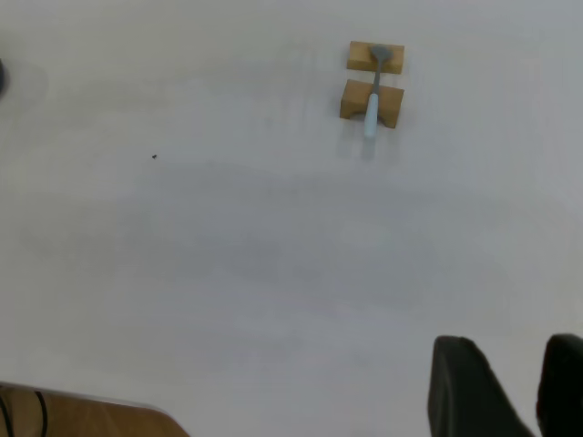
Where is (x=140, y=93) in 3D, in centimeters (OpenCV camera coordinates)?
(-15.9, -14.2, 60.5)

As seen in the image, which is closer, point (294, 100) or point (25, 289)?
point (25, 289)

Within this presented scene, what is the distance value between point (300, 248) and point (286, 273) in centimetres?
2.8

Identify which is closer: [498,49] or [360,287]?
[360,287]

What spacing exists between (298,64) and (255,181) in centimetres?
16.3

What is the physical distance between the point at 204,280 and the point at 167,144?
0.160 meters

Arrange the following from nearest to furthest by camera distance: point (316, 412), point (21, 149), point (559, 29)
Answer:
point (316, 412), point (21, 149), point (559, 29)

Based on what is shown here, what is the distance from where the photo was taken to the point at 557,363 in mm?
121

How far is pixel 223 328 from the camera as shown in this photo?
0.476m

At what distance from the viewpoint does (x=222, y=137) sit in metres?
0.576

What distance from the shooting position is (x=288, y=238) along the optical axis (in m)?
0.519

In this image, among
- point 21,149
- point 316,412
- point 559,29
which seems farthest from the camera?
point 559,29

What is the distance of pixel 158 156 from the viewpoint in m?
0.564

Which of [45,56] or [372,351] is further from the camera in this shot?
[45,56]

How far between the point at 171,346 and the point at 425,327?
21.6 centimetres

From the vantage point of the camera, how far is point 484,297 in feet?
1.603

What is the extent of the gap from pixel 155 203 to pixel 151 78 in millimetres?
162

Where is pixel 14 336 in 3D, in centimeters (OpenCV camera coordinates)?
(-23.1, 9.6, 47.4)

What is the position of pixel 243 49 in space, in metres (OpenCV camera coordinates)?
(-0.049, -0.199, 0.636)

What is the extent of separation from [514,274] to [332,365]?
0.185 m

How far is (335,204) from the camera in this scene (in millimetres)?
536

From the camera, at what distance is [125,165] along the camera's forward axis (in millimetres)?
559

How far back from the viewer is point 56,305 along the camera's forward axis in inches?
19.20
